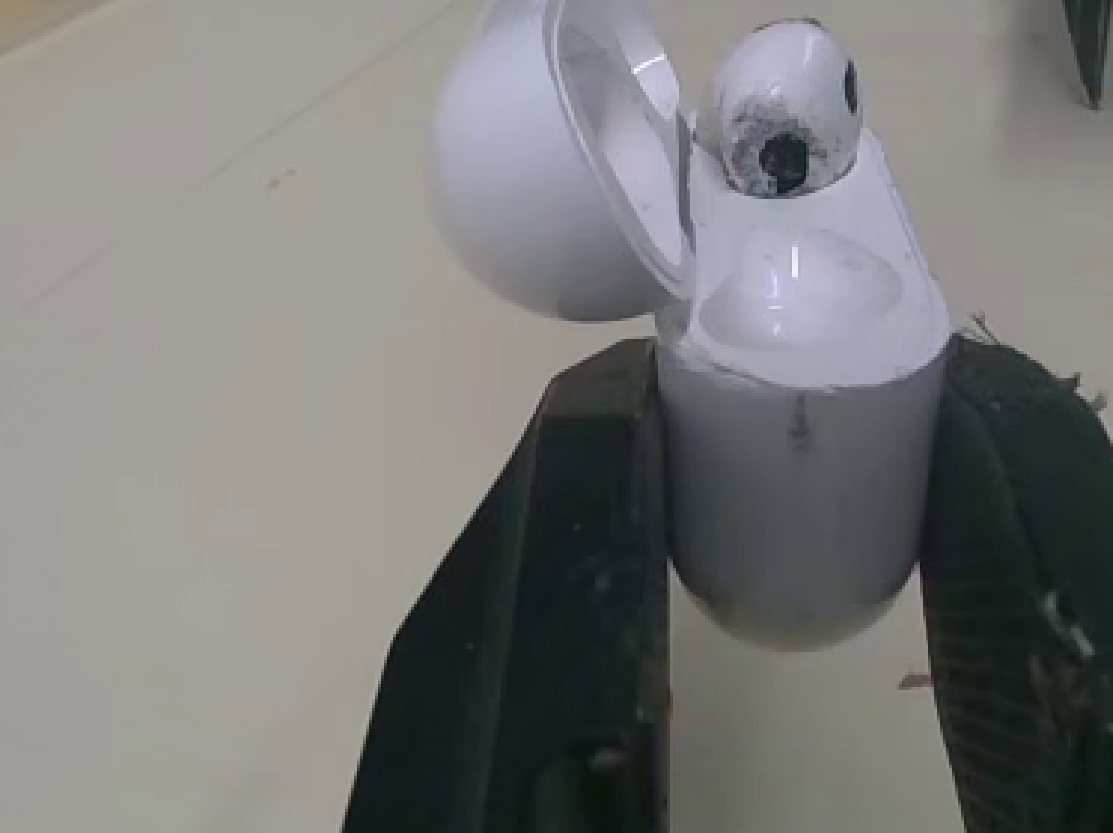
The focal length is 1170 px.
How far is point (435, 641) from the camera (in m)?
0.066
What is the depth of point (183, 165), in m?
0.347
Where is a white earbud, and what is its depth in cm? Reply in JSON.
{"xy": [787, 78], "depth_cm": 8.7}
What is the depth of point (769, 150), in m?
0.087
